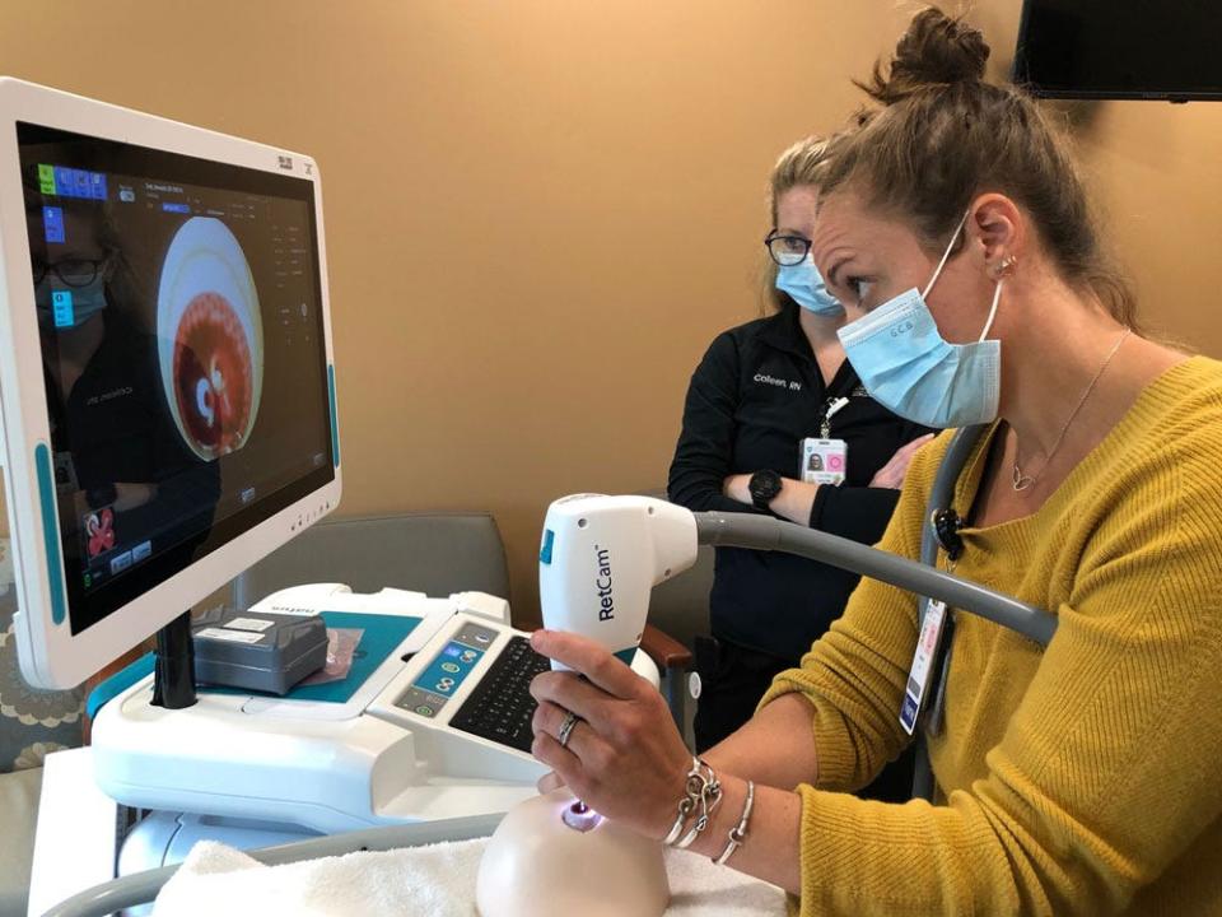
### Depth reading at pixel 1020,324? No need to be exact.
112 centimetres

### Could you work out the distance between pixel 1156,503 and the hospital id badge seen at 922,664? No need to be exact.
26 centimetres

### Compared with the hospital id badge seen at 922,664, is pixel 1114,715 farther from the camera?
No

